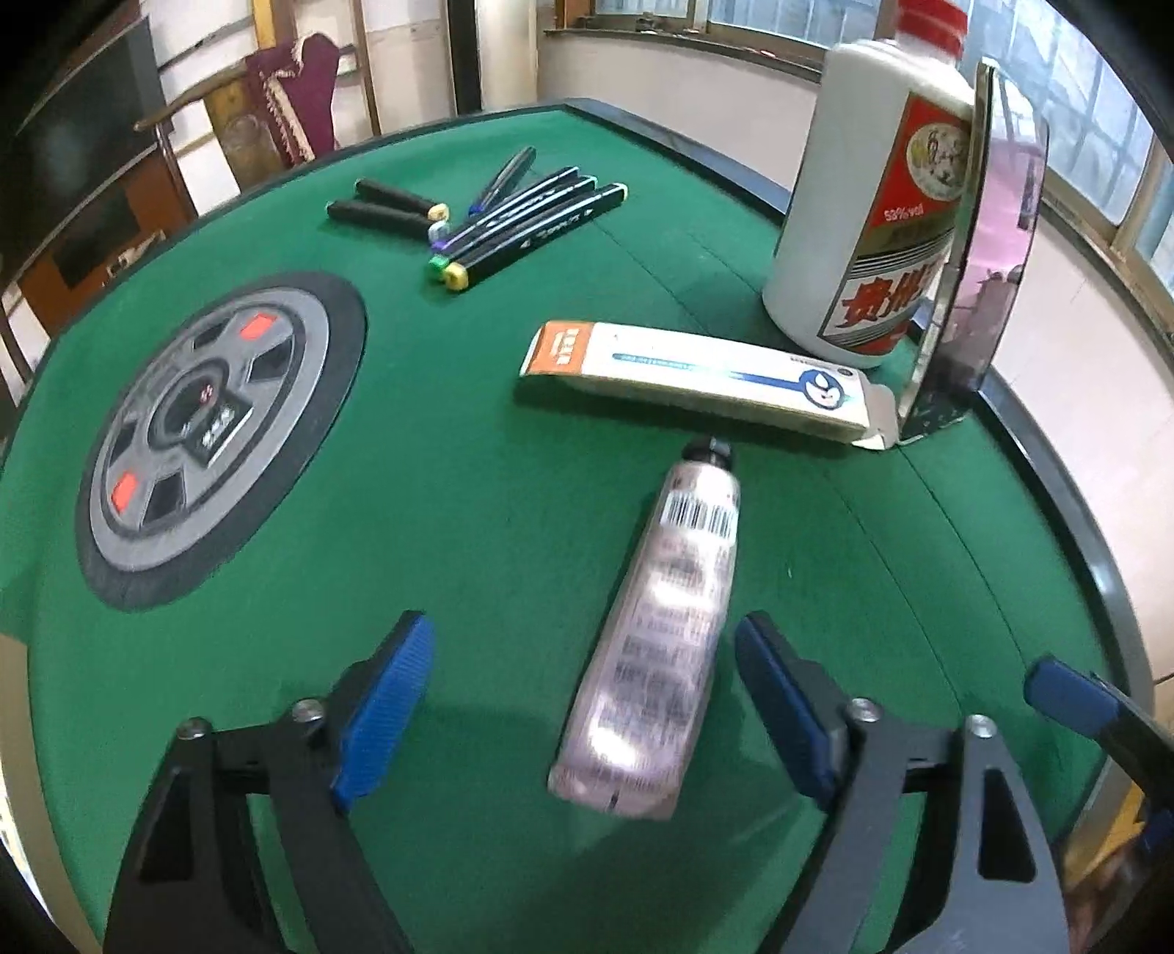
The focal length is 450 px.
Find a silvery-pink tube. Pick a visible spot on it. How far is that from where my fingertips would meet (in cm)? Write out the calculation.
Where the fingertips would meet: at (585, 611), depth ≈ 13.1 cm
Silvery-pink tube: at (654, 646), depth ≈ 11.7 cm
Forward = object depth − fingertip depth = 11.7 − 13.1 = -1.4 cm
Right of the fingertips ≈ 1.9 cm
Down from the fingertips ≈ 0.7 cm
Straight-line distance = √(forward² + right² + down²) = √((-1.4)² + 1.9² + 0.7²) = 2.5 cm
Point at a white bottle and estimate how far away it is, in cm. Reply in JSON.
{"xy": [866, 213], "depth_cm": 12.2}
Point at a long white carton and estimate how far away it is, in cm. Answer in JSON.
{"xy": [698, 375], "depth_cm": 15.2}
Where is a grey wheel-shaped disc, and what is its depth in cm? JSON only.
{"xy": [206, 419], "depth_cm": 16.7}
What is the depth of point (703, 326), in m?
0.196
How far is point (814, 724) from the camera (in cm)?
6.9
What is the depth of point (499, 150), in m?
0.335
